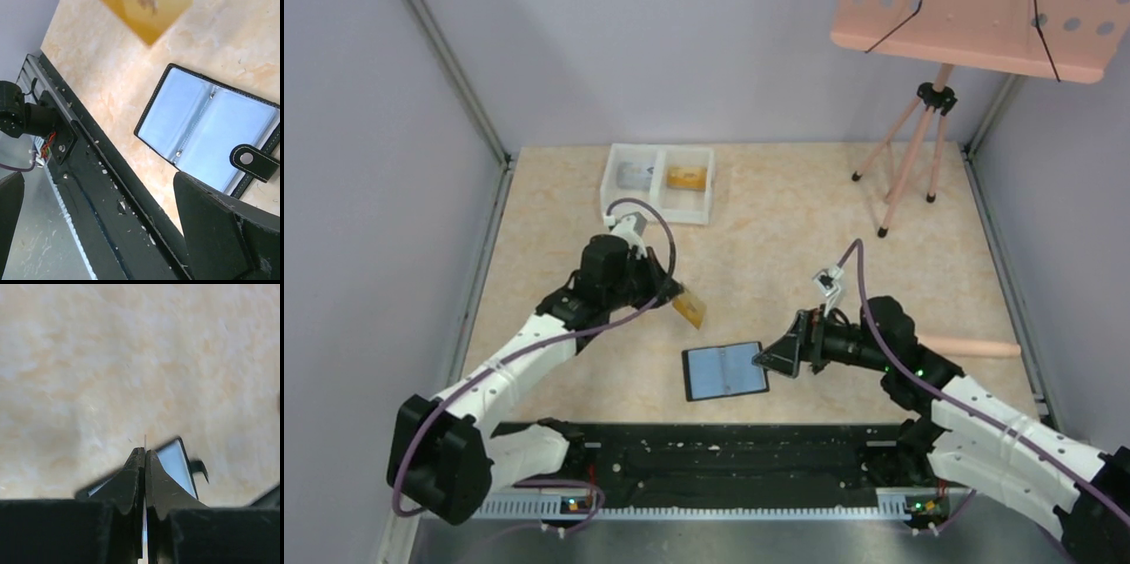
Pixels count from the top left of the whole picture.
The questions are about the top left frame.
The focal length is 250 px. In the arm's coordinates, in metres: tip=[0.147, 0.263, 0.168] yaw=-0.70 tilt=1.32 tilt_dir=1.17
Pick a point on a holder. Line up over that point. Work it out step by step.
Holder: pixel (207, 134)
Where the gripper would land: (220, 194)
Gap right in the picture ≈ 0.000 m
Gap up in the picture ≈ 0.061 m
Picture right, in the arm's axes = (cos(yaw), sin(yaw)) = (cos(-0.70), sin(-0.70)) = (0.765, -0.644)
Picture up, in the arm's axes = (-sin(yaw), cos(yaw)) = (0.644, 0.765)
Move = gap right * picture right + gap up * picture up = 0.000 * (0.765, -0.644) + 0.061 * (0.644, 0.765) = (0.039, 0.047) m
Target = tip + move = (0.147, 0.263) + (0.039, 0.047) = (0.186, 0.310) m
Length of the move = sqrt(0.039^2 + 0.047^2) = 0.061 m
Lined up to begin with (within 0.02 m)? 0.061 >= 0.02, so no
